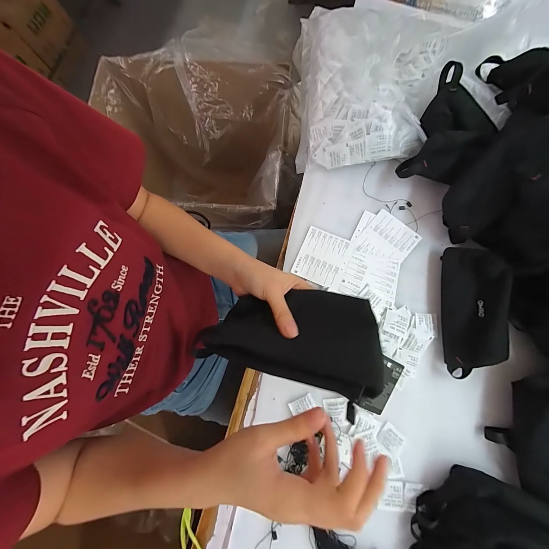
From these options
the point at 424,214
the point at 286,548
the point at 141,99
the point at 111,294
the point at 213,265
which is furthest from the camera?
the point at 141,99

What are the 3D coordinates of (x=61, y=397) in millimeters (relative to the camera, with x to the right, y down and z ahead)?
(-178, 103, 201)

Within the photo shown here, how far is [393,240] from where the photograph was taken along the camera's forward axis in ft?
1.48

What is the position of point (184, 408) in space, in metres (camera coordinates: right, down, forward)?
(-0.174, 0.258, 0.462)

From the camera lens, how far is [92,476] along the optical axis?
255 millimetres

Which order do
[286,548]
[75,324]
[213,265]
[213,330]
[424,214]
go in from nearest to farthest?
1. [75,324]
2. [213,330]
3. [213,265]
4. [286,548]
5. [424,214]

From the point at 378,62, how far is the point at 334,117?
125 mm

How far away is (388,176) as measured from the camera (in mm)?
480

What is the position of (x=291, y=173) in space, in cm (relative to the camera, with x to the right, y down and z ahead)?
(4.9, -29.1, 69.3)

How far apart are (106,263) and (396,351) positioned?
432mm

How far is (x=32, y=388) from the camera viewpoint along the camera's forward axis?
18.5 centimetres

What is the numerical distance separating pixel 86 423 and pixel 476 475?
52.0 centimetres

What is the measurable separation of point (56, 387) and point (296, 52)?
120.8 centimetres

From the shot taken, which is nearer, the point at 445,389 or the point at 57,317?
the point at 57,317

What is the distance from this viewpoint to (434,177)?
0.44 m

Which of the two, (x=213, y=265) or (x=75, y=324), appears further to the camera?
(x=213, y=265)

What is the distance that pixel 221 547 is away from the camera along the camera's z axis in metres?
0.37

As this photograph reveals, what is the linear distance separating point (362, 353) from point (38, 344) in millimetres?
267

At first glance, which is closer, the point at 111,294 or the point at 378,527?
the point at 111,294

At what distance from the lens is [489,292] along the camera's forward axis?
1.256 ft

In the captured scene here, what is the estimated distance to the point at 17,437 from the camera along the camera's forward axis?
17.8 cm

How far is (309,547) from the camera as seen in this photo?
0.36m

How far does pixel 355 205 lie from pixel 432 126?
0.635 feet
